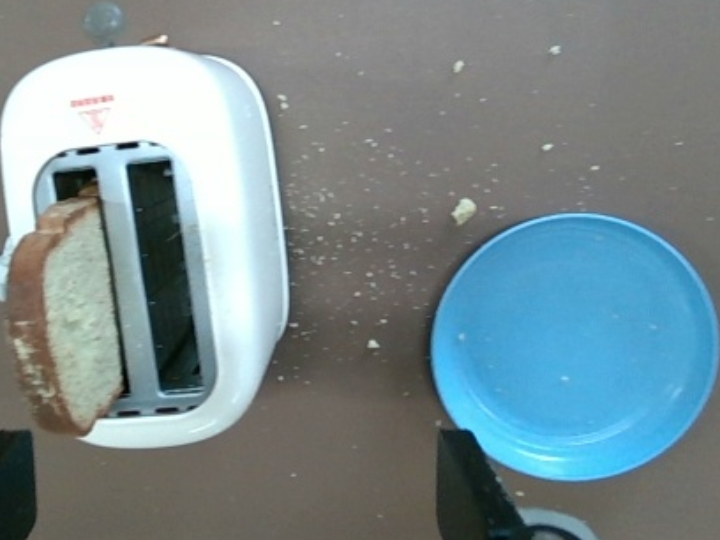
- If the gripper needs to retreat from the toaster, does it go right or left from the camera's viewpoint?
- Right.
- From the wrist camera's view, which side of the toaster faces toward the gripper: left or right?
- Right.
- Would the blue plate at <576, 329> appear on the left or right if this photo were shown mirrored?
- Left.
